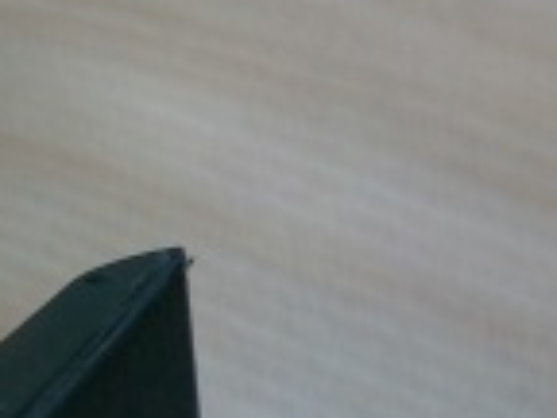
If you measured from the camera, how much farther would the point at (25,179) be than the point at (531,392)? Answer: 4.8 centimeters
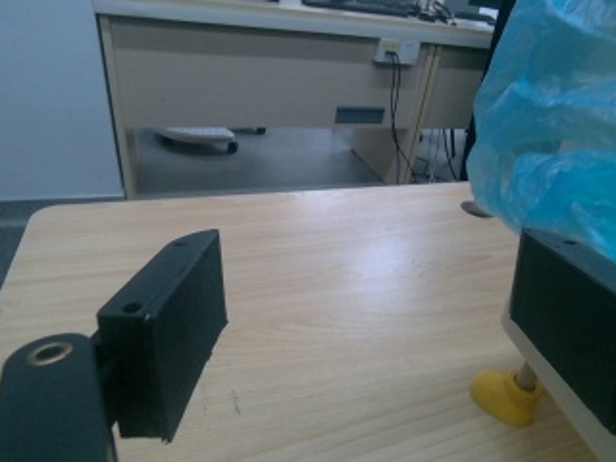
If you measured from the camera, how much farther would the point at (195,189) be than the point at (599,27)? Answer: 162.7 centimeters
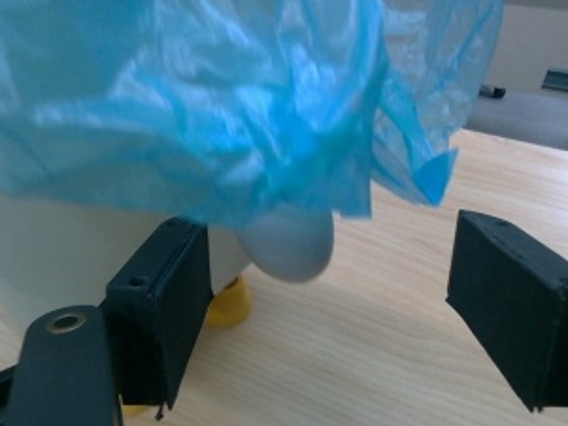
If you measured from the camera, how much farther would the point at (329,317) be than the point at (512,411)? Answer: 5.2 centimeters
